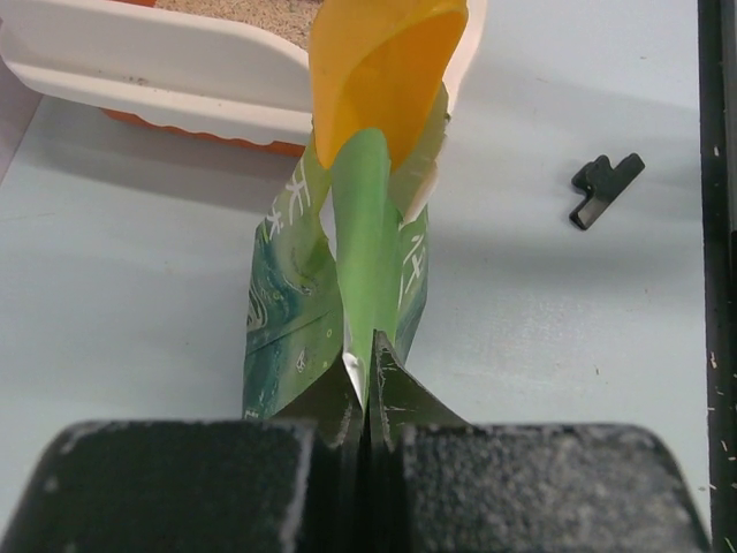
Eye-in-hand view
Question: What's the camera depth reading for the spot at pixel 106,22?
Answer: approximately 31.3 cm

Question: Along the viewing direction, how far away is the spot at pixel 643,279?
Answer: approximately 43.0 cm

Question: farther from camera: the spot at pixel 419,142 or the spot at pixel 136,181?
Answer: the spot at pixel 136,181

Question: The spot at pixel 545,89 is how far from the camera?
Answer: approximately 48.8 cm

